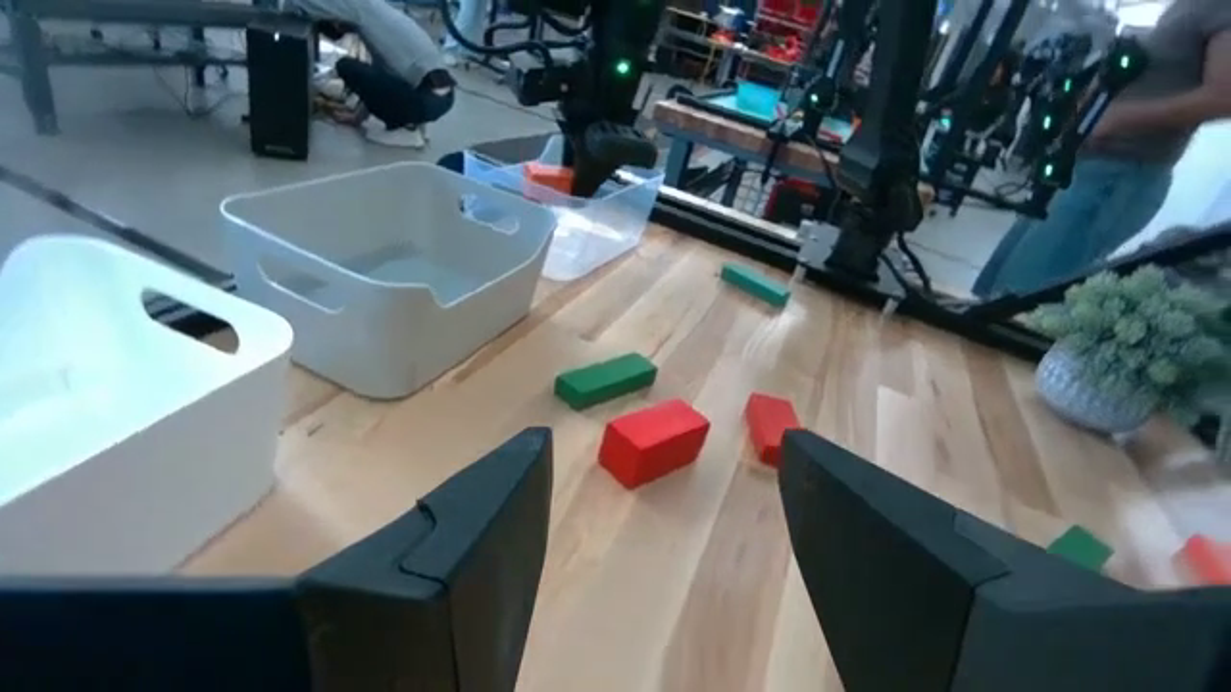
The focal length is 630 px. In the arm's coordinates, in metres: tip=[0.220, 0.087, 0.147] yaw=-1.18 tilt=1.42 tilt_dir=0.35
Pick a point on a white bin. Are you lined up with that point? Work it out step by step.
White bin: at (331, 237)
Going straight down, the gripper lands: below the picture
Offset right in the picture ≈ -0.189 m
Offset up in the picture ≈ 0.336 m
Picture right, in the arm's axes = (cos(yaw), sin(yaw)) = (cos(-1.18), sin(-1.18)) = (0.381, -0.925)
Picture up, in the arm's axes = (-sin(yaw), cos(yaw)) = (0.925, 0.381)
Move = offset right × picture right + offset up × picture up = -0.189 × (0.381, -0.925) + 0.336 × (0.925, 0.381) = (0.239, 0.303) m
Goal = tip + move = (0.220, 0.087) + (0.239, 0.303) = (0.459, 0.390) m
Distance to move = √(0.239² + 0.303²) = 0.386 m
Lined up (within 0.02 m)? 0.386 ≥ 0.02, so no
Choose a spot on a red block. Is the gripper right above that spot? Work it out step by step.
Red block: at (656, 435)
Going straight down, the gripper lands: below the picture
Offset right in the picture ≈ 0.045 m
Offset up in the picture ≈ 0.198 m
Picture right, in the arm's axes = (cos(yaw), sin(yaw)) = (cos(-1.18), sin(-1.18)) = (0.381, -0.925)
Picture up, in the arm's axes = (-sin(yaw), cos(yaw)) = (0.925, 0.381)
Move = offset right × picture right + offset up × picture up = 0.045 × (0.381, -0.925) + 0.198 × (0.925, 0.381) = (0.200, 0.034) m
Goal = tip + move = (0.220, 0.087) + (0.200, 0.034) = (0.420, 0.121) m
Distance to move = √(0.200² + 0.034²) = 0.203 m
Lined up (within 0.02 m)? 0.203 ≥ 0.02, so no
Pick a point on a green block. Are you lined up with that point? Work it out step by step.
Green block: at (612, 377)
Going straight down, the gripper lands: below the picture
Offset right in the picture ≈ 0.022 m
Offset up in the picture ≈ 0.273 m
Picture right, in the arm's axes = (cos(yaw), sin(yaw)) = (cos(-1.18), sin(-1.18)) = (0.381, -0.925)
Picture up, in the arm's axes = (-sin(yaw), cos(yaw)) = (0.925, 0.381)
Move = offset right × picture right + offset up × picture up = 0.022 × (0.381, -0.925) + 0.273 × (0.925, 0.381) = (0.261, 0.084) m
Goal = tip + move = (0.220, 0.087) + (0.261, 0.084) = (0.481, 0.171) m
Distance to move = √(0.261² + 0.084²) = 0.274 m
Lined up (within 0.02 m)? 0.274 ≥ 0.02, so no
